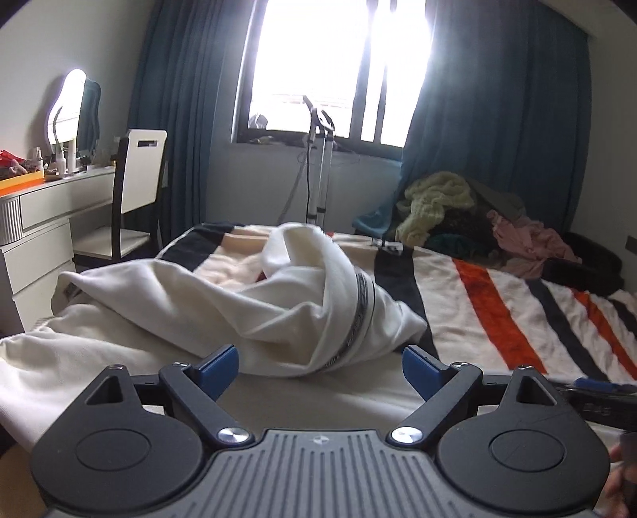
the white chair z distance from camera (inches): 44
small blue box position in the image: Not in view.
